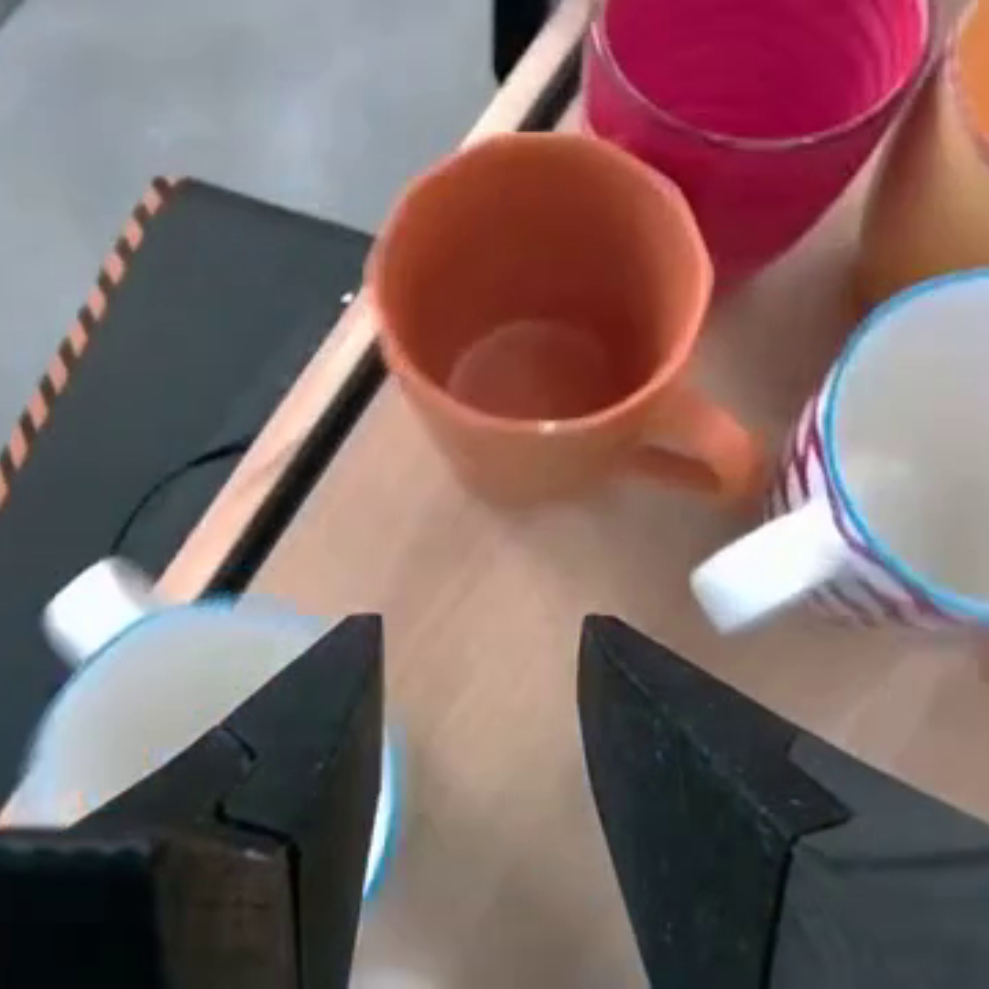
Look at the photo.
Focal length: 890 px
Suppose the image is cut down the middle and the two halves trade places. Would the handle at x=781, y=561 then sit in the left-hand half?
yes
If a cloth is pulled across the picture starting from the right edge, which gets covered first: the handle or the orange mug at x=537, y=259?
the handle
